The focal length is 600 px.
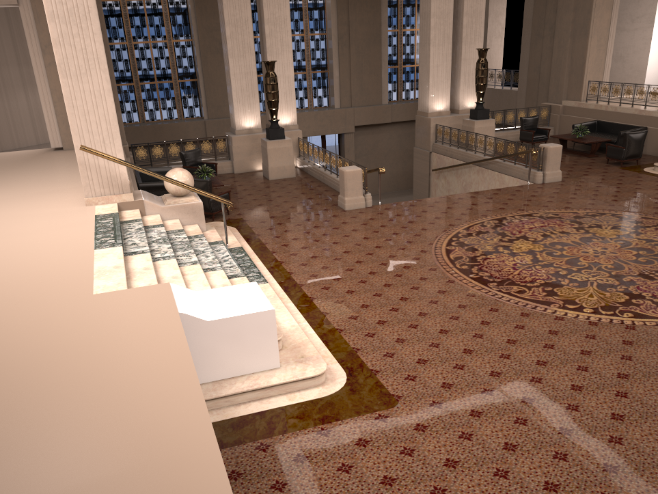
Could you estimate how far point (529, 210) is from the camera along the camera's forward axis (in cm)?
1190

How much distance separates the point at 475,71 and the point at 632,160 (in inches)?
208

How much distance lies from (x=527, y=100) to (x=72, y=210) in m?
17.0

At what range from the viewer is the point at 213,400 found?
570cm

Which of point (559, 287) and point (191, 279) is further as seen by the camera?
point (559, 287)

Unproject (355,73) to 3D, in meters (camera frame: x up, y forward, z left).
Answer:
(6.68, 24.23, -1.04)

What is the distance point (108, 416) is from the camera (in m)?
3.99

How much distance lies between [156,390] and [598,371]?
4416mm

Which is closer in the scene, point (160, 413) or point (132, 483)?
point (132, 483)

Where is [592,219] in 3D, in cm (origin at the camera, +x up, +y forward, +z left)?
(49, 1114, -482)

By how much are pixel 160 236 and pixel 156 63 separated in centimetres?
1537

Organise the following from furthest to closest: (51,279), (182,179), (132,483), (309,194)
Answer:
1. (309,194)
2. (182,179)
3. (51,279)
4. (132,483)

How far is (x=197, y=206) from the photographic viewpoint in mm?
10298

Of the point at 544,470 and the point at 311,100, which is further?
the point at 311,100

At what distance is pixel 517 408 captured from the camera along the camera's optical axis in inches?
217

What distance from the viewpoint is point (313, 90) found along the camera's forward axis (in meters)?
24.5

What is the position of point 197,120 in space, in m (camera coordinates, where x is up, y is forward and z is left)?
(4.57, 22.62, 4.82)

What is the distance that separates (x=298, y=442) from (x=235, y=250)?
16.9ft

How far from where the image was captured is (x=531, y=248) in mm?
9795

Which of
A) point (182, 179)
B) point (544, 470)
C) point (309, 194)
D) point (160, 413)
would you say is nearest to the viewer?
point (160, 413)

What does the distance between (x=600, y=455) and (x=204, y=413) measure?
3257mm

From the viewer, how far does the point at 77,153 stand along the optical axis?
373 inches

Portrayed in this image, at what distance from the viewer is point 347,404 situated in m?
5.70
